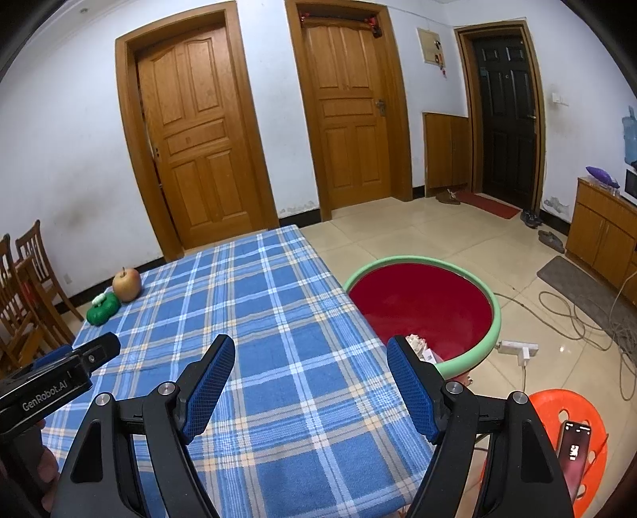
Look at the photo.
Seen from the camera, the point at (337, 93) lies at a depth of 1.7 metres.
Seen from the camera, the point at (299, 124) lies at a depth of 1.6 metres.
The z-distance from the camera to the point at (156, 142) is 1.5 metres.
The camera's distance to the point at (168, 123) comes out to 1.5 metres.
